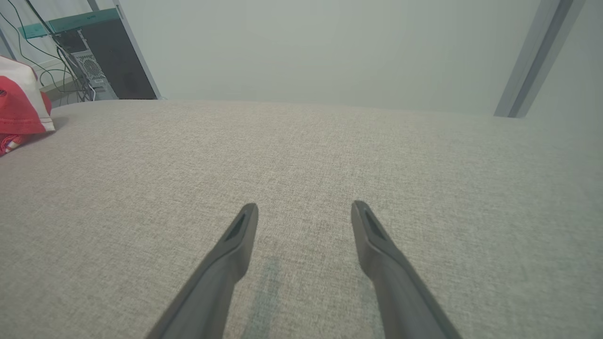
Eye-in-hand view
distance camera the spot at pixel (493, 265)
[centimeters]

It's roughly 12 cm from the lens.

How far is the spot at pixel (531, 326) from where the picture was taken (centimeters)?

9 cm, roughly.

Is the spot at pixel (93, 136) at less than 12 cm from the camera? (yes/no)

No.

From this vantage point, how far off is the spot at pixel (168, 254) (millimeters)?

The spot at pixel (168, 254) sits about 132 mm away.

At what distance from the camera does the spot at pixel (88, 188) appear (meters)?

Estimated at 0.19 m.

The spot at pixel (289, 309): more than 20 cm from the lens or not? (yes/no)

No.

